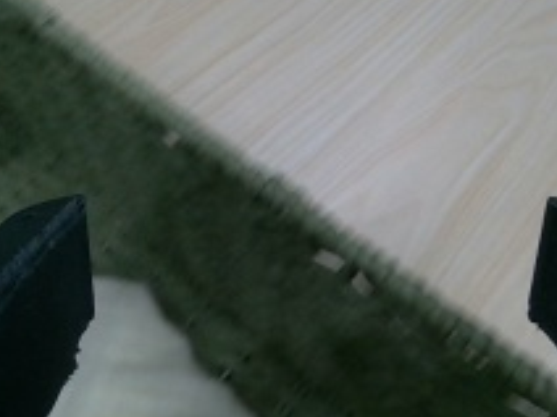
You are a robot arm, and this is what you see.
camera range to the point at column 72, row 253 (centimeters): 9
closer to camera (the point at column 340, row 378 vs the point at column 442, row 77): point at column 340, row 378
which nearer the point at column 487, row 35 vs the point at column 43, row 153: point at column 43, row 153
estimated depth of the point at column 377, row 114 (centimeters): 29
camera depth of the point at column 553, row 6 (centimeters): 33
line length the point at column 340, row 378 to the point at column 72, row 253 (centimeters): 13
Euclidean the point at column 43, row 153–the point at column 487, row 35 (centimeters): 25
